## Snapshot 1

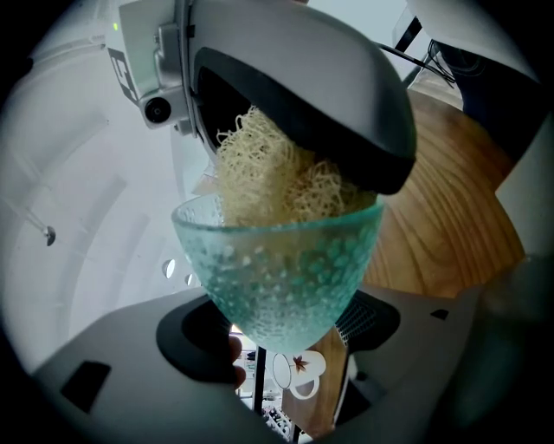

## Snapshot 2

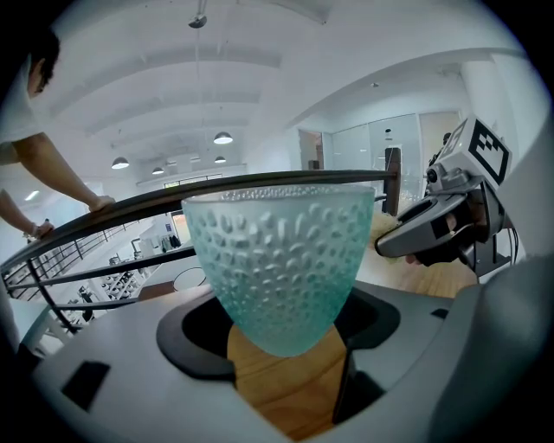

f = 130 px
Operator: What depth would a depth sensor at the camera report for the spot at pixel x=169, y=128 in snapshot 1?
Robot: approx. 1.23 m
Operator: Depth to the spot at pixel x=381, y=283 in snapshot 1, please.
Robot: approx. 0.18 m
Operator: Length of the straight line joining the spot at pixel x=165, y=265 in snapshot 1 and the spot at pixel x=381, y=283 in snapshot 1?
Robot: approx. 4.16 m
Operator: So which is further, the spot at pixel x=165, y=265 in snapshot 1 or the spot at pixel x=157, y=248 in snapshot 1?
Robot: the spot at pixel x=157, y=248 in snapshot 1
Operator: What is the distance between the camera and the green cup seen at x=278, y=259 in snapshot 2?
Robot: approx. 0.05 m
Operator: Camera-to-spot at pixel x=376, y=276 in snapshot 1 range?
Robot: approx. 0.19 m
